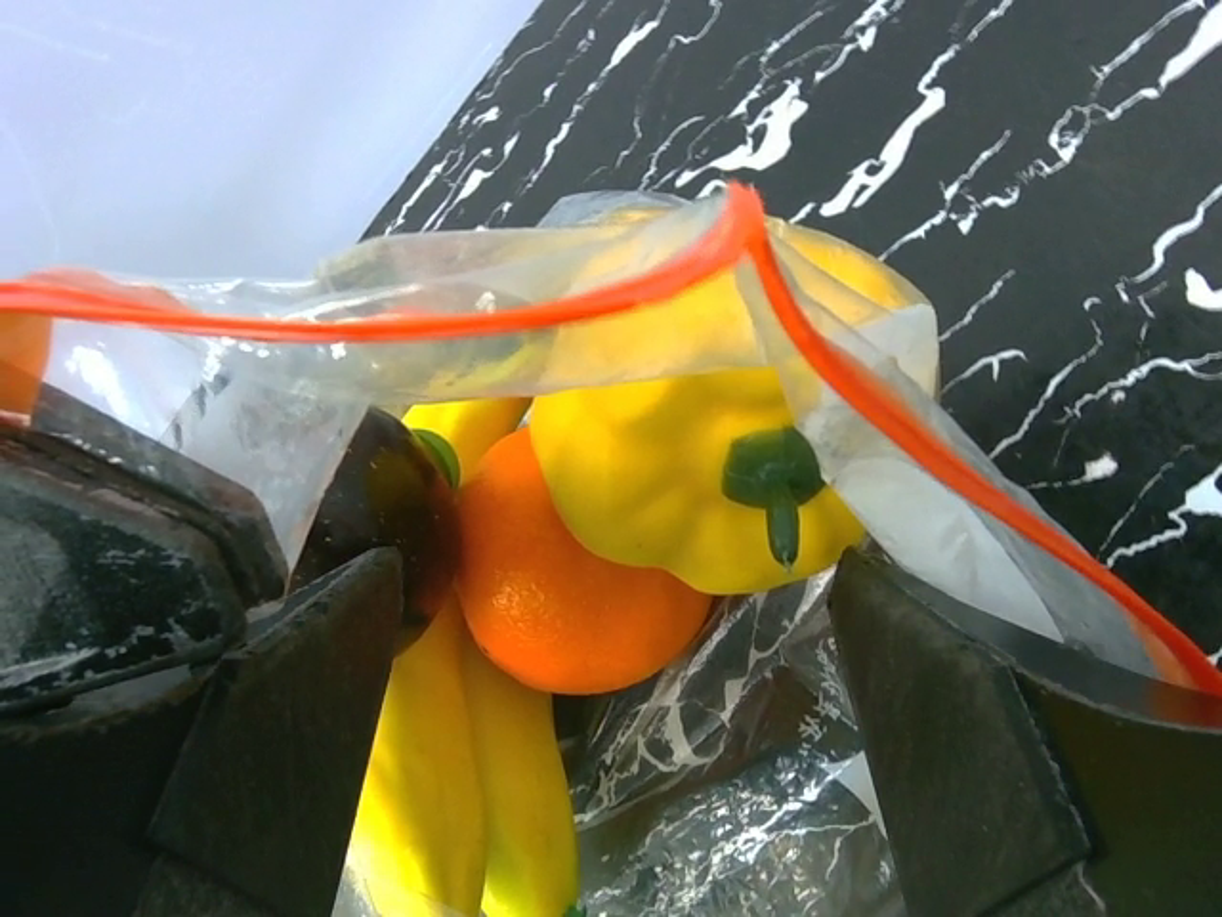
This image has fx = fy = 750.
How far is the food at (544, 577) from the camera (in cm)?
18.5
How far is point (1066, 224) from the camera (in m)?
0.20
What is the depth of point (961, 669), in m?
0.09
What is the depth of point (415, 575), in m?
0.16
